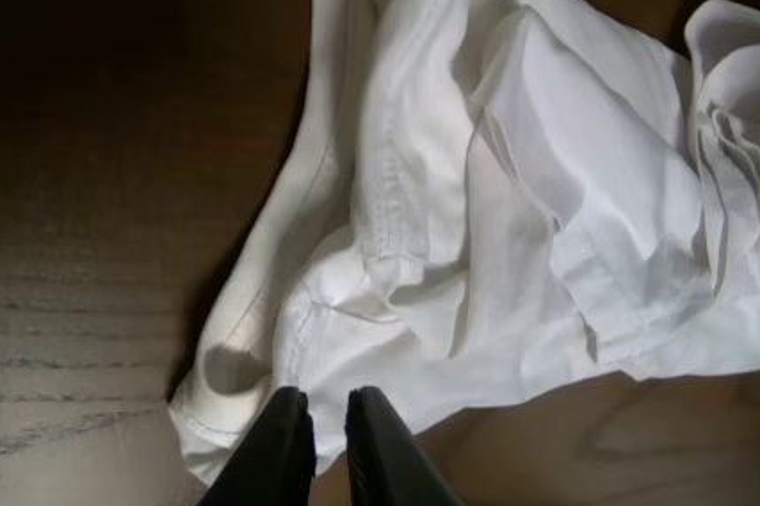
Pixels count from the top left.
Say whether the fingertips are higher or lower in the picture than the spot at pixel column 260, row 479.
Higher.
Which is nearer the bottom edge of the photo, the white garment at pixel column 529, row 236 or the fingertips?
The fingertips.
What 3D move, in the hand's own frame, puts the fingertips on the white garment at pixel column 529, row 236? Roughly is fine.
7 cm to the right; 2 cm down; 10 cm forward.
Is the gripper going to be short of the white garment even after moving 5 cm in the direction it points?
Yes.
